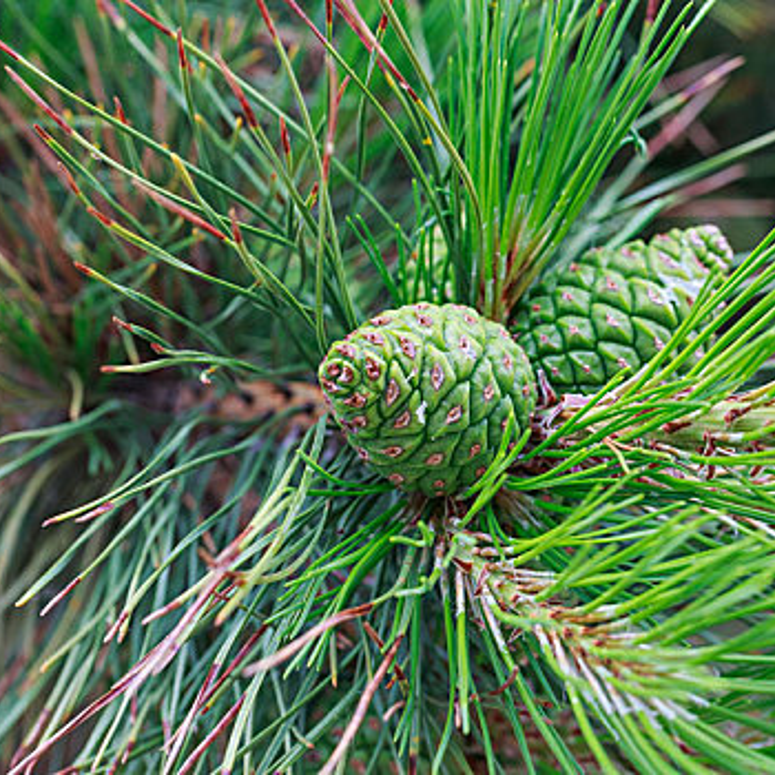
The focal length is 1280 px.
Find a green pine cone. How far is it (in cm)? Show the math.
Position in the image: (616, 306)
Opposite edges: (532, 359), (725, 240)
Size in pixels = sqrt((725 - 532)**2 + (359 - 240)**2) = 227 px
Real size ~ 5.8 cm
Depth = focal length * real size / size in pixels = 1280 * 5.8 / 227 = 32.7 cm
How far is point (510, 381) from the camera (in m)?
0.30
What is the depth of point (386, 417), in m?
0.28
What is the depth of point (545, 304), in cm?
33.4
